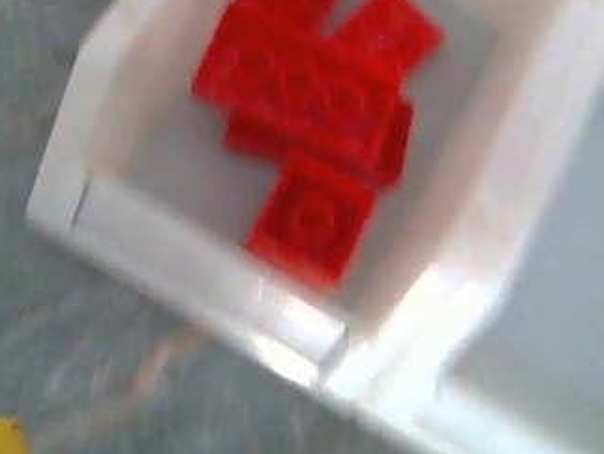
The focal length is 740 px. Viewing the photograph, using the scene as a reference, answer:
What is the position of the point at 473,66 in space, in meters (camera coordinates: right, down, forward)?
(0.071, -0.066, 0.299)

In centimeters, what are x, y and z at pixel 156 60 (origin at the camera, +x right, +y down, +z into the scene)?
(-4.5, -5.1, 22.5)

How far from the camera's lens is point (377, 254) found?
0.905 ft

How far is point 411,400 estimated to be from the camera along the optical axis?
226mm

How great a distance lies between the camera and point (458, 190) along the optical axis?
0.22 metres

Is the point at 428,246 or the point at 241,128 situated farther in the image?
the point at 241,128

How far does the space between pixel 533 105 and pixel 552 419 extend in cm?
12.5

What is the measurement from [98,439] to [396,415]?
0.323 feet

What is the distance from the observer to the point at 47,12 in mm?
277

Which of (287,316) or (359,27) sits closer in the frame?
(287,316)

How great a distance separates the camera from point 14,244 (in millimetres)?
256

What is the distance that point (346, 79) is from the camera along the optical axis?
0.791ft

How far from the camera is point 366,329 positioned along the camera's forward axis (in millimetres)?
229

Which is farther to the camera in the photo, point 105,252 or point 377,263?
point 377,263

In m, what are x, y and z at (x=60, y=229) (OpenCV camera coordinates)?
(-0.074, 0.001, 0.229)

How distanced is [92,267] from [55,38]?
3.49 inches

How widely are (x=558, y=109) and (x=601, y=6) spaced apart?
0.04 m

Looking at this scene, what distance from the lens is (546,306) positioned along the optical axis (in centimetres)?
28.4

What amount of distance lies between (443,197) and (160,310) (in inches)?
4.13

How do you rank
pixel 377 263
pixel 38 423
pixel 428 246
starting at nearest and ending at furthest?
pixel 428 246, pixel 38 423, pixel 377 263

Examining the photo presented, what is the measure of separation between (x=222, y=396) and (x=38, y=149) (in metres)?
0.11

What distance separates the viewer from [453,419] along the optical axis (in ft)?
0.75

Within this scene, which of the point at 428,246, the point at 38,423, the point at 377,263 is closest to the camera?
the point at 428,246
